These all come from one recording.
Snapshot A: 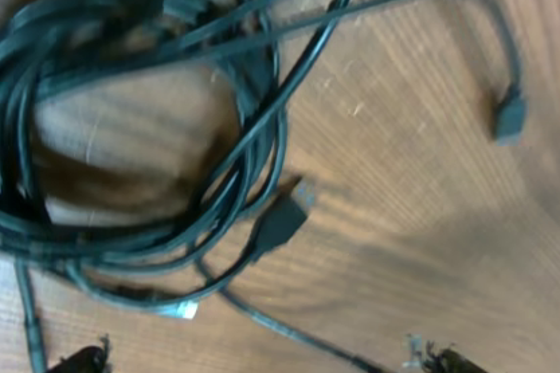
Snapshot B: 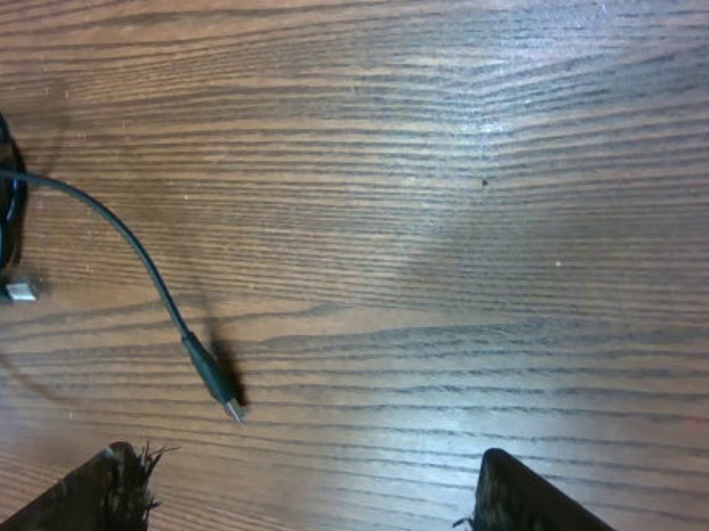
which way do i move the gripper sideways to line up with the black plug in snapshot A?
Right.
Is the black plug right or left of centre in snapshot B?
Left.
